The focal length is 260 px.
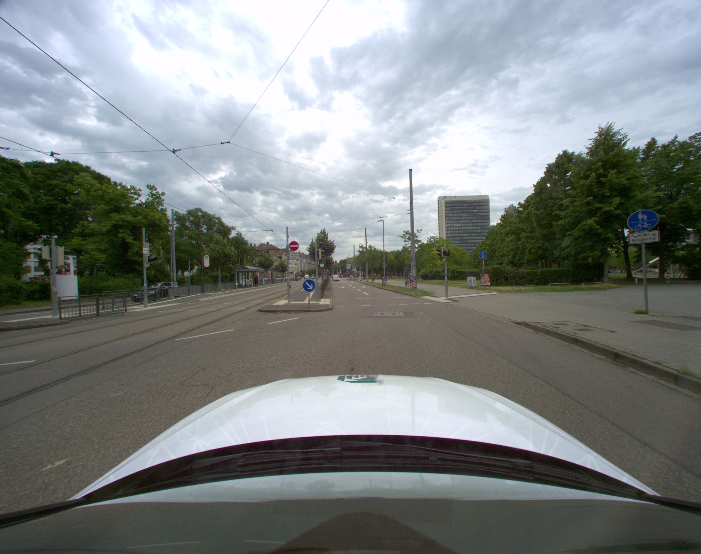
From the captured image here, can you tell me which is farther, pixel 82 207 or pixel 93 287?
pixel 82 207

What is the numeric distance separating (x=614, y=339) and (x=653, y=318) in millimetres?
3322

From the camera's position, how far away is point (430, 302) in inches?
562

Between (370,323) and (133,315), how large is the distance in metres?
11.2

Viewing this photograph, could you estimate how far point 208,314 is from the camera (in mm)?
11294

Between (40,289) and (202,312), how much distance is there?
2271cm

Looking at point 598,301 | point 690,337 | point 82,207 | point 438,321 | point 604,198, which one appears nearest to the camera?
point 690,337

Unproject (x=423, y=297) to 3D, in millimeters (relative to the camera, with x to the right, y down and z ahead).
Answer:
(4594, 1449, 17792)

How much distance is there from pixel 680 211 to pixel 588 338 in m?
24.4

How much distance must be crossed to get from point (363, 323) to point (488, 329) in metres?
3.68

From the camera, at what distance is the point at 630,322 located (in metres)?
6.61

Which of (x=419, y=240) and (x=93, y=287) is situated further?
(x=419, y=240)

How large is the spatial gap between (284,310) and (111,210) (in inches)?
1112

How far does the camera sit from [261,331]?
7443 millimetres

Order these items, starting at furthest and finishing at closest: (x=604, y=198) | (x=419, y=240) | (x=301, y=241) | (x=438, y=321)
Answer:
(x=419, y=240) > (x=604, y=198) > (x=301, y=241) > (x=438, y=321)

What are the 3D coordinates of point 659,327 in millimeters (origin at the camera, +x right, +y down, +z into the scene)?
(6960, 1176, 6006)

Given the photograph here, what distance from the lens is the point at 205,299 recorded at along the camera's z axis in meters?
19.9

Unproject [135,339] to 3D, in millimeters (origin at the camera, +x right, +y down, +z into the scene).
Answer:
(-5710, 1638, 6806)

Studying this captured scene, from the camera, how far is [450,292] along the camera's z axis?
1912 centimetres

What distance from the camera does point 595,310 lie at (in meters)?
8.60

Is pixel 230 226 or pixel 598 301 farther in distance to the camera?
pixel 230 226

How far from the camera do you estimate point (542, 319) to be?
798cm

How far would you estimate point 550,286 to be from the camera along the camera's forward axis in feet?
66.8
